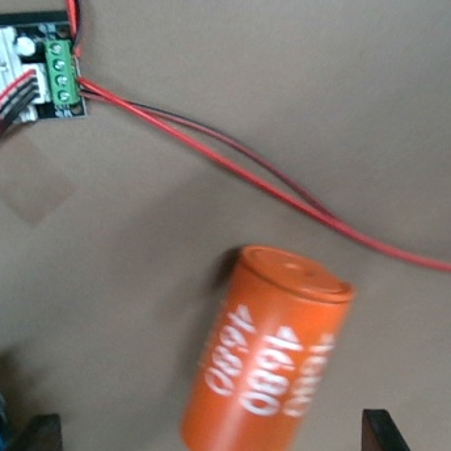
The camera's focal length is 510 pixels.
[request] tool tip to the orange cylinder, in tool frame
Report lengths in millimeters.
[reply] 18 to the right, 14 up and 18 forward
